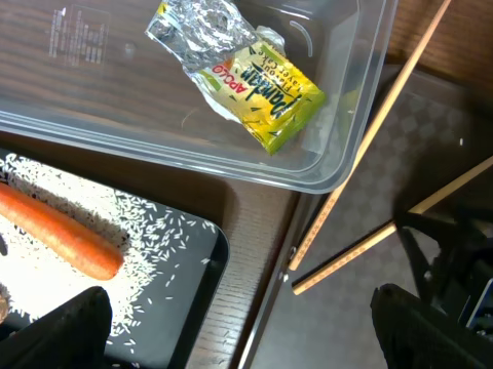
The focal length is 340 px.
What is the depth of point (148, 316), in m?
0.30
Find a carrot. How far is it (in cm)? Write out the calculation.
Pixel: (77, 244)
Opposite edges: (32, 235), (51, 207)
Size in the image = √((51 - 32)² + (235 - 207)²) = 34 px
Actual size ≈ 2.6 cm
Distance = focal length × actual size / size in the image = 340 × 2.6 / 34 = 26.0 cm
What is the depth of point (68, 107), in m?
0.27
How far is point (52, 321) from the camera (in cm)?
7.1
